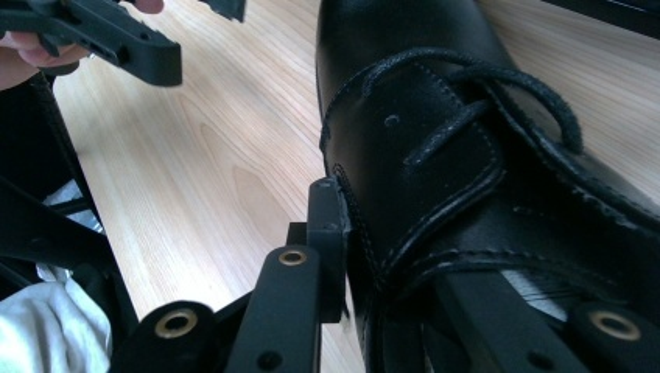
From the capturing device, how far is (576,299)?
63 millimetres

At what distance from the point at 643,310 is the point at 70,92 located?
499 millimetres

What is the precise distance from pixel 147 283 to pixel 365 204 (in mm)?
234

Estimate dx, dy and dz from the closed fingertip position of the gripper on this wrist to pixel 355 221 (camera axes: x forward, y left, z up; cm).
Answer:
(-2.9, 0.2, -0.2)

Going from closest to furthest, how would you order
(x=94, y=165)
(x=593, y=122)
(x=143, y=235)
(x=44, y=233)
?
(x=593, y=122), (x=143, y=235), (x=94, y=165), (x=44, y=233)

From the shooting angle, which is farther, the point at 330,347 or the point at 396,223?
the point at 330,347

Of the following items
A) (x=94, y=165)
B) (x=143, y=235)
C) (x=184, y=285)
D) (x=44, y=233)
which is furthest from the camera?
(x=44, y=233)

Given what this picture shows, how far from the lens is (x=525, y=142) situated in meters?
0.075

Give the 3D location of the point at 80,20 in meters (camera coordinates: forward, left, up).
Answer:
(0.123, 0.091, 0.061)

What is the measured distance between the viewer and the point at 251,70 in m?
0.276

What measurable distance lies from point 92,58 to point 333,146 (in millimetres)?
416

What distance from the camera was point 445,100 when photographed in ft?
0.280

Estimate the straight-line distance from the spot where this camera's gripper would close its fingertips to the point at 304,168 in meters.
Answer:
0.118

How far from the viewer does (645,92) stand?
0.531 feet

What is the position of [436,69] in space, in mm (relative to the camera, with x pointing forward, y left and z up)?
(94, -30, 33)

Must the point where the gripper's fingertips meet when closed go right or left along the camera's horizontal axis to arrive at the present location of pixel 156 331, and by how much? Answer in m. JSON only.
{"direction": "left", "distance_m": 0.038}

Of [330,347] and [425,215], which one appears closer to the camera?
[425,215]

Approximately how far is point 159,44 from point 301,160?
12.2 cm

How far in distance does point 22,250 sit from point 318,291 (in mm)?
420

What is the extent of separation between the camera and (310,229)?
0.259 feet

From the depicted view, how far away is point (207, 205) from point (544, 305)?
0.229m

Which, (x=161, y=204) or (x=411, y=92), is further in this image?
(x=161, y=204)

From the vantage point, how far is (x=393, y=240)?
7.2 cm

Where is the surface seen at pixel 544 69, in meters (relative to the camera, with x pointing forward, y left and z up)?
(0.184, -0.118, 0.064)

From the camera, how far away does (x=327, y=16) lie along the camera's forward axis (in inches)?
6.30

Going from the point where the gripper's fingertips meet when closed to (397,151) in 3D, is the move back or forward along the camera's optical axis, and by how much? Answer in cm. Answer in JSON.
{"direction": "back", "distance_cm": 2.9}

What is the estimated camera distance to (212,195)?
252mm
